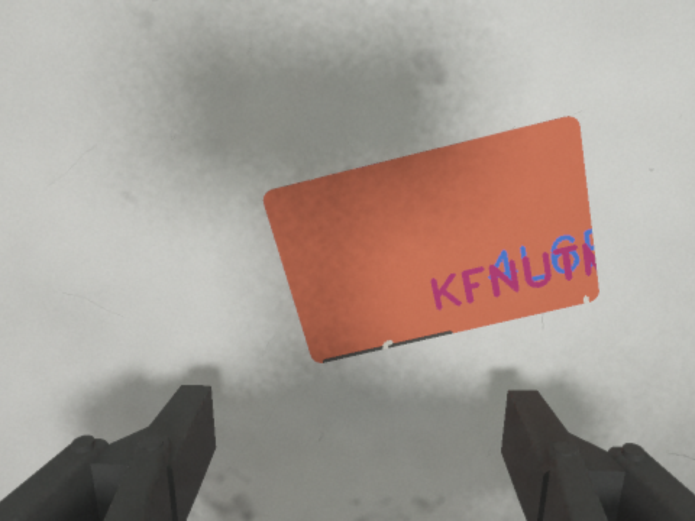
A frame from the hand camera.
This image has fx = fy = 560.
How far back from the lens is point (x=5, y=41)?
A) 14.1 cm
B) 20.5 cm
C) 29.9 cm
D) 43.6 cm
A
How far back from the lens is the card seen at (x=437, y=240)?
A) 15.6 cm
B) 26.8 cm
A
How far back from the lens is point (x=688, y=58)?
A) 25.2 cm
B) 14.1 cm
B
